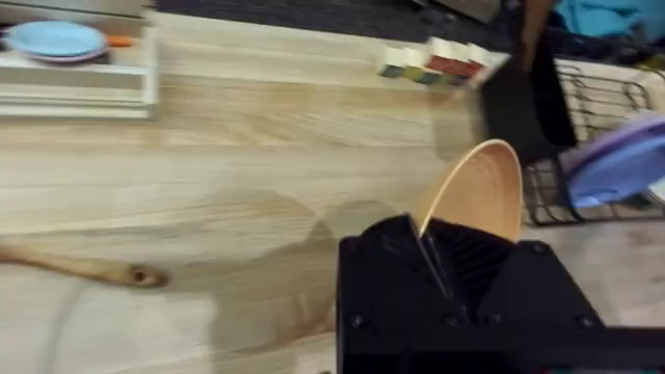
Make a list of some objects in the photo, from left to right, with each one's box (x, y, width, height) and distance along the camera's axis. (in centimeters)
wooden spoon: [0, 246, 168, 42], 36.2 cm
white wooden tray: [0, 0, 158, 118], 42.2 cm
light blue plate: [5, 21, 101, 36], 37.7 cm
orange utensil: [106, 35, 28, 12], 43.2 cm
small wooden block: [377, 47, 28, 31], 53.8 cm
small wooden block: [404, 48, 37, 37], 55.4 cm
small wooden block: [425, 37, 28, 35], 53.0 cm
small wooden block: [447, 42, 23, 34], 53.9 cm
small wooden block: [448, 75, 21, 11], 58.6 cm
small wooden block: [466, 44, 22, 33], 55.2 cm
wooden spoon: [521, 0, 35, 72], 45.6 cm
black wire dish rack: [523, 61, 142, 165], 70.5 cm
purple plate: [561, 110, 104, 69], 47.9 cm
light blue plate: [567, 135, 98, 73], 56.2 cm

